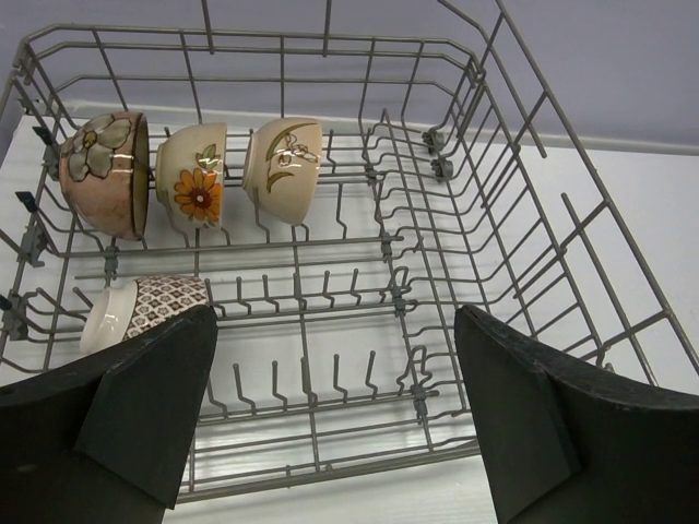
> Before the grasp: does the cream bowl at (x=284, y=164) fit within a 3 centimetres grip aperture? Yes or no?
no
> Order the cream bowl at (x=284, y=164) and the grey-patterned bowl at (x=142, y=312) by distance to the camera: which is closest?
Pretty sure it's the grey-patterned bowl.
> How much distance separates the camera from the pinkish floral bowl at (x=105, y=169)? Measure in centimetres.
Estimated at 37.0 centimetres.
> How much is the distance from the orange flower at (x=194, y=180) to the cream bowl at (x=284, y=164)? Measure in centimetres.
They're about 8.5 centimetres apart.
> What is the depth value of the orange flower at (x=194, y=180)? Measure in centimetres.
Estimated at 40.0 centimetres.
